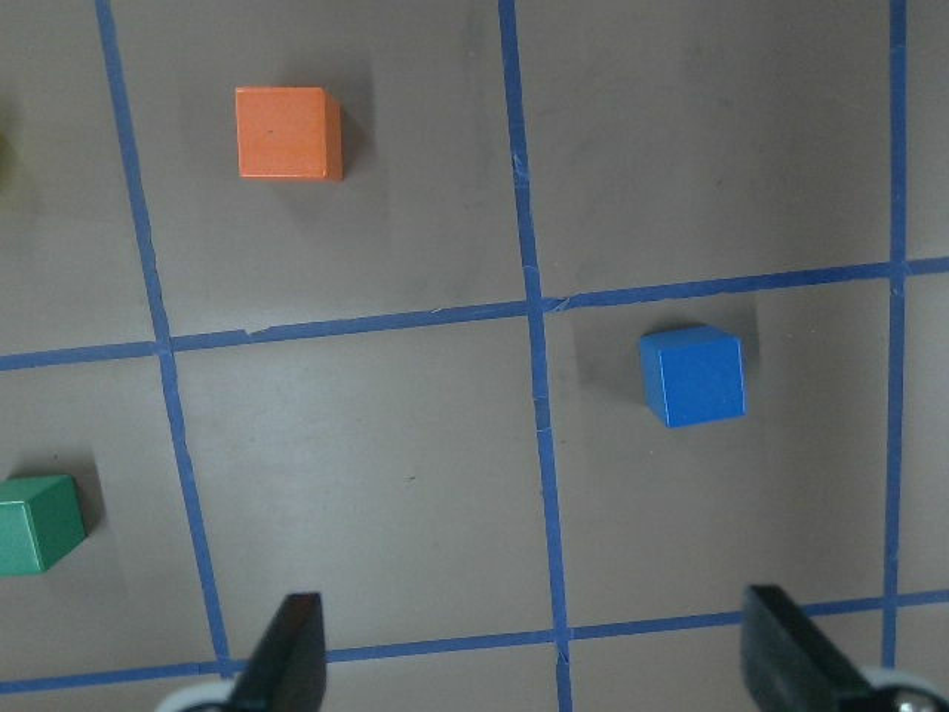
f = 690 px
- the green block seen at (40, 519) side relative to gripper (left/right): left
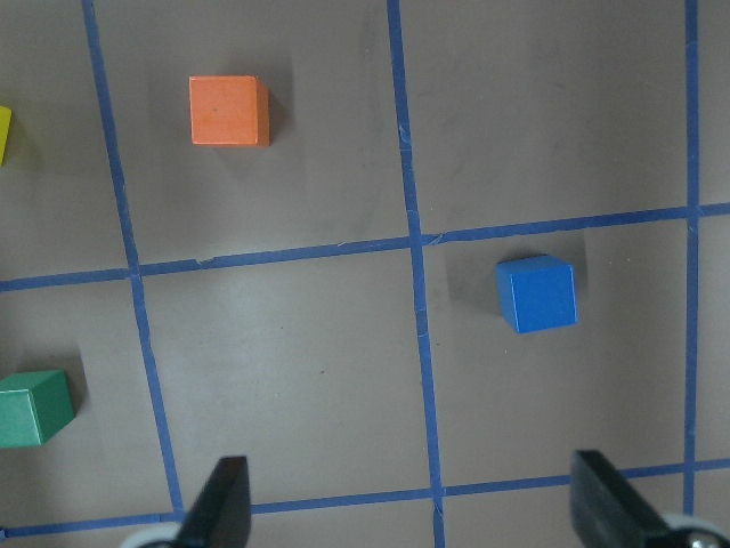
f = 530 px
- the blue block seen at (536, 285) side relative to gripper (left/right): right
